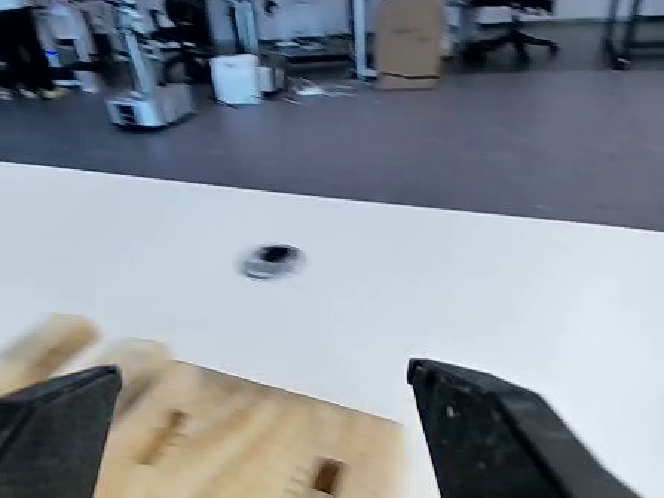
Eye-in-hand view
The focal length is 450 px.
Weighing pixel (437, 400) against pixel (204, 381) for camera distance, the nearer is pixel (437, 400).
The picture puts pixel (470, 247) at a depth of 0.365 m.
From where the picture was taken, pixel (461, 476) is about 0.078 m away.
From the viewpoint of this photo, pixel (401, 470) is 0.203 m away.
